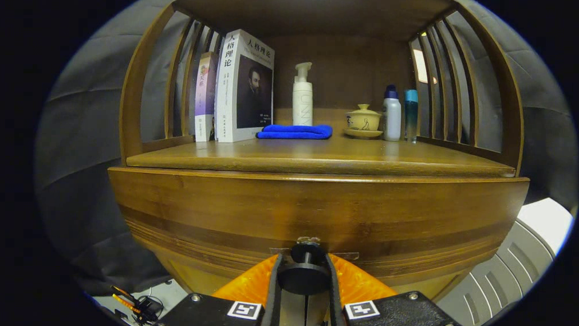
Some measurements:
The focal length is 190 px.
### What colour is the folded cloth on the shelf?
Bright blue

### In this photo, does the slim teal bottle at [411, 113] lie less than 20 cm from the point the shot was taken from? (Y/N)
N

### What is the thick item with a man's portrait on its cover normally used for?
Reading

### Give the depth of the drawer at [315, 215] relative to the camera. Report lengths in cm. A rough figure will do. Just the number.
14

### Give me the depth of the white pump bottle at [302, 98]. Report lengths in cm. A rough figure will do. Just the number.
38

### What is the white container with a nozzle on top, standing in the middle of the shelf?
A pump bottle

